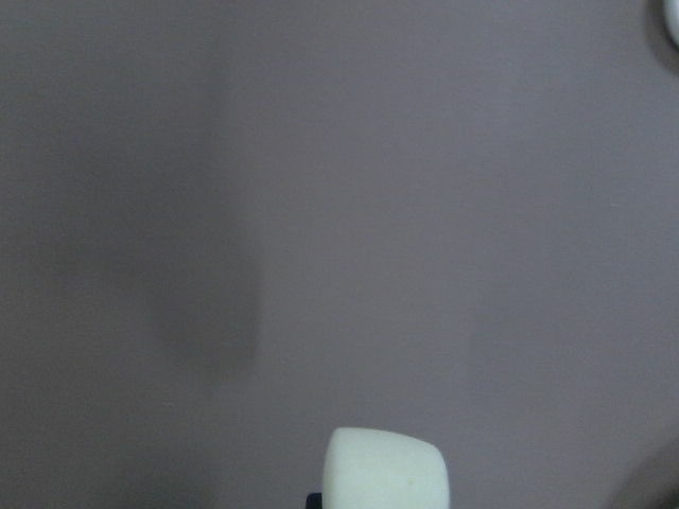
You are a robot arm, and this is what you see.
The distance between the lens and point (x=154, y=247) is 8.7in.
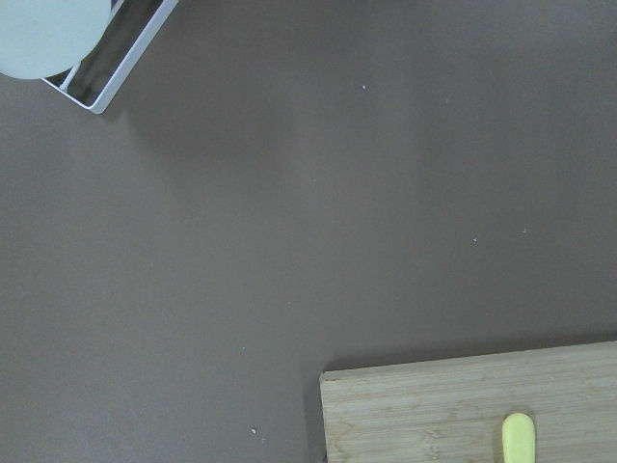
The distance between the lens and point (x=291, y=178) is 12.5in.
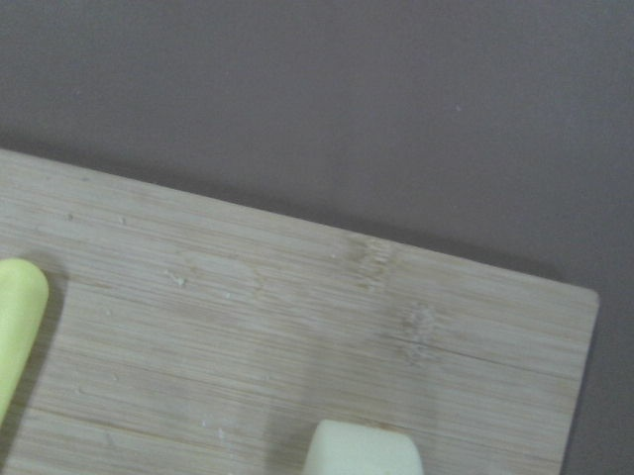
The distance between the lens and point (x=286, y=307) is 6.5in.
